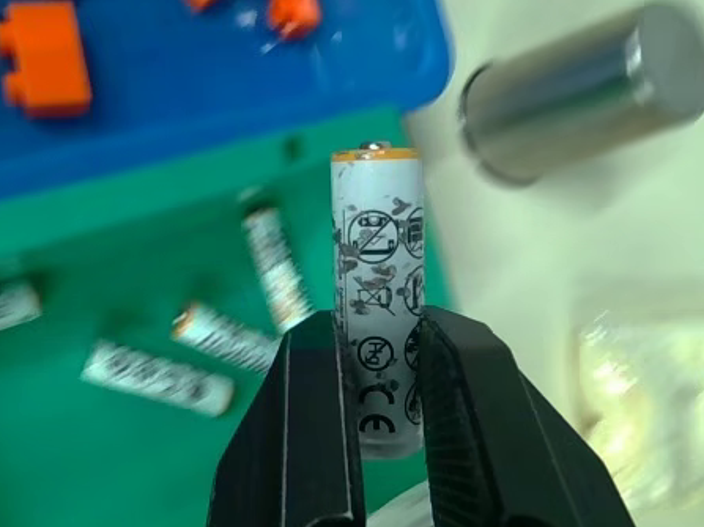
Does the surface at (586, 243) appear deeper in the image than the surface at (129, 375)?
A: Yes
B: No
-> A
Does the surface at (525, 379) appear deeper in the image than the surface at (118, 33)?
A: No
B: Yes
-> A
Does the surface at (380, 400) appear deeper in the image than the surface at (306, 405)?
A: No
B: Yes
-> B
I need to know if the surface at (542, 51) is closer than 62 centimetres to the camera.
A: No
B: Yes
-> B
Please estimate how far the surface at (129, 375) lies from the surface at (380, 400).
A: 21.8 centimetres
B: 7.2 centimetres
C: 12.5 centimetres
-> C
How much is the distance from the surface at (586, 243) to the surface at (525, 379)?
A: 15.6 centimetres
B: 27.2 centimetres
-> B
